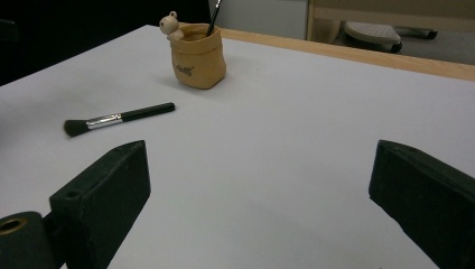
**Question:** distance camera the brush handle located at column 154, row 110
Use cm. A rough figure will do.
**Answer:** 34 centimetres

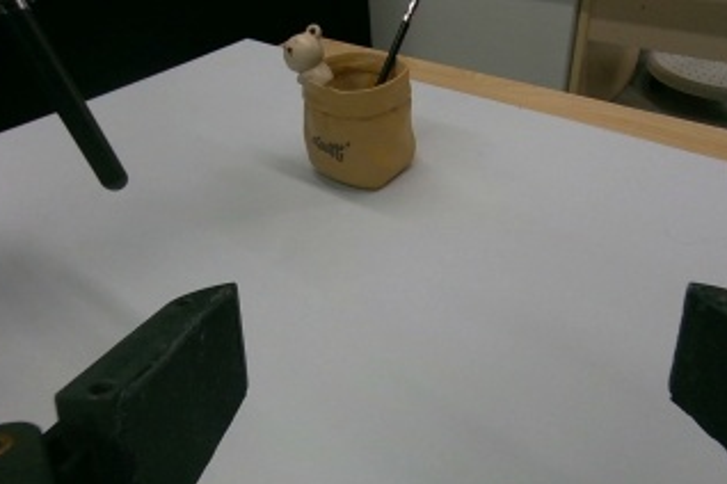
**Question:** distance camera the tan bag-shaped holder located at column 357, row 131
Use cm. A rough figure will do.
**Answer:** 34 centimetres

